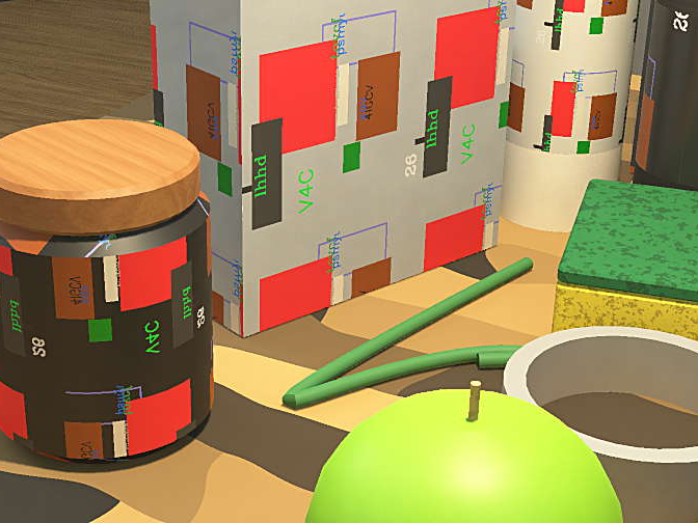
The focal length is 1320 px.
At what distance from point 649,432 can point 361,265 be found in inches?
5.77

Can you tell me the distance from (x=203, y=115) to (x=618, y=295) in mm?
173

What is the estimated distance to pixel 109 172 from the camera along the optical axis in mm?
418

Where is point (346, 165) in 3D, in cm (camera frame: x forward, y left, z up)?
(53.4, 0.1, 3.9)

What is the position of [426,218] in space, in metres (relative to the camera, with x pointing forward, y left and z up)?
(0.577, -0.034, 0.019)

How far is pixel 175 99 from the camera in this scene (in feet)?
1.707

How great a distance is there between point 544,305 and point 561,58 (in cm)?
11.7

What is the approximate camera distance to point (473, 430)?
0.327 m

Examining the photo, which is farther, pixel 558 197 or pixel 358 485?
pixel 558 197

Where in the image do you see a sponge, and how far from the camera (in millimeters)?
[650,262], 512 millimeters

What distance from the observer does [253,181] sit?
50.4 centimetres

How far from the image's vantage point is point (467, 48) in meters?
0.558

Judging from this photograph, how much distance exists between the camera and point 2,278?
0.419 meters

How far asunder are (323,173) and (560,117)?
140mm

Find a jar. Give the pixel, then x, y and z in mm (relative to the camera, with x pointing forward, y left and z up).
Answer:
(96, 288), at (412, 79, -9)

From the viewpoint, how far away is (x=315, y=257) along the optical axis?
540 millimetres

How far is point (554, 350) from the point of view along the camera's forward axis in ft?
1.577
